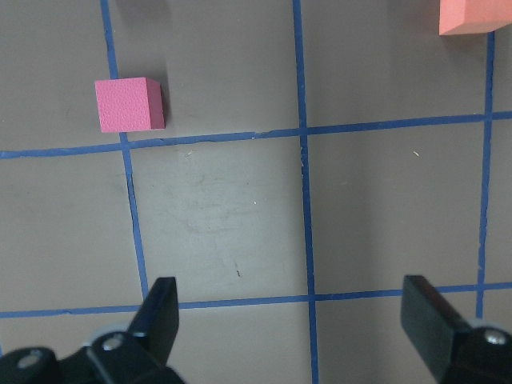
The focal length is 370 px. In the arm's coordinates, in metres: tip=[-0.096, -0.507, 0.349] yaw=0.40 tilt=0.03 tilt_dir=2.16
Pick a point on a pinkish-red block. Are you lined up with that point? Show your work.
Pinkish-red block: at (129, 102)
Going straight down, the gripper lands at: (278, 173)
Error right in the image ≈ -0.174 m
Error up in the image ≈ 0.093 m
Image right, in the arm's axes = (cos(yaw), sin(yaw)) = (cos(0.40), sin(0.40)) = (0.921, 0.389)
Image up, in the arm's axes = (-sin(yaw), cos(yaw)) = (-0.389, 0.921)
Move = error right × image right + error up × image up = -0.174 × (0.921, 0.389) + 0.093 × (-0.389, 0.921) = (-0.196, 0.018) m
New position = tip + move = (-0.096, -0.507) + (-0.196, 0.018) = (-0.292, -0.489) m
Distance to move = √((-0.196)² + 0.018²) = 0.197 m
Lined up (within 0.02 m)? 0.197 ≥ 0.02, so no
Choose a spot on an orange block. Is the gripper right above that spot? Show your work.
Orange block: at (462, 16)
Going straight down, the gripper lands at: (278, 173)
Error right in the image ≈ 0.205 m
Error up in the image ≈ 0.182 m
Image right, in the arm's axes = (cos(yaw), sin(yaw)) = (cos(0.40), sin(0.40)) = (0.921, 0.389)
Image up, in the arm's axes = (-sin(yaw), cos(yaw)) = (-0.389, 0.921)
Move = error right × image right + error up × image up = 0.205 × (0.921, 0.389) + 0.182 × (-0.389, 0.921) = (0.118, 0.247) m
New position = tip + move = (-0.096, -0.507) + (0.118, 0.247) = (0.022, -0.260) m
Distance to move = √(0.118² + 0.247²) = 0.274 m
Lined up (within 0.02 m)? 0.274 ≥ 0.02, so no
